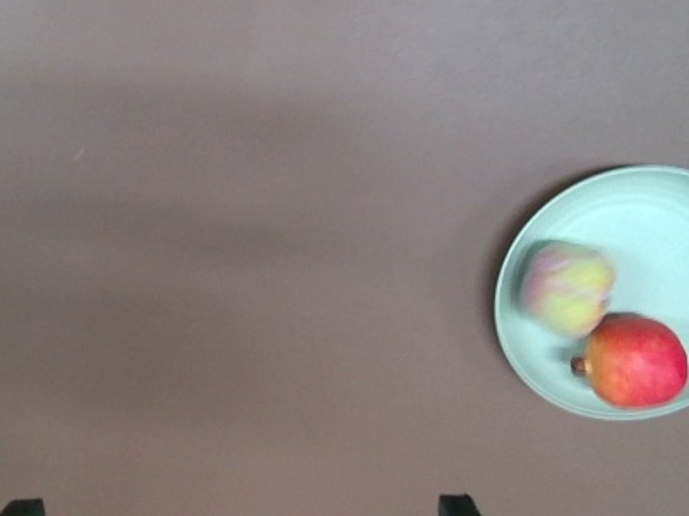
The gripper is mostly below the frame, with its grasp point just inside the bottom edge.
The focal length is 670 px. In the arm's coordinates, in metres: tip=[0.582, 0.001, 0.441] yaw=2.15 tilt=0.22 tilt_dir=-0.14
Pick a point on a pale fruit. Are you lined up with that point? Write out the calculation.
Pale fruit: at (569, 276)
Where the gripper would land: (343, 193)
Offset right in the picture ~ 0.184 m
Offset up in the picture ~ -0.055 m
Picture right, in the arm's axes = (cos(yaw), sin(yaw)) = (cos(2.15), sin(2.15)) = (-0.547, 0.837)
Picture up, in the arm's axes = (-sin(yaw), cos(yaw)) = (-0.837, -0.547)
Move = offset right * picture right + offset up * picture up = 0.184 * (-0.547, 0.837) + (-0.055) * (-0.837, -0.547) = (-0.055, 0.184) m
New position = tip + move = (0.582, 0.001) + (-0.055, 0.184) = (0.527, 0.185) m
Distance to move = sqrt((-0.055)**2 + 0.184**2) = 0.192 m
Lined up (within 0.02 m)? 0.192 >= 0.02, so no
